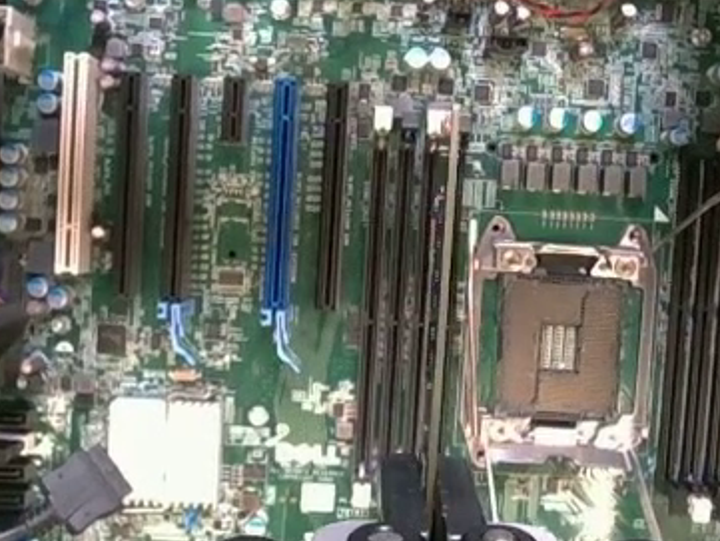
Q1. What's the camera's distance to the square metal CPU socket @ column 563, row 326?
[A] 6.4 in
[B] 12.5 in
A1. B

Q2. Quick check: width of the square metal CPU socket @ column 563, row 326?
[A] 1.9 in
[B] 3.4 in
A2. A

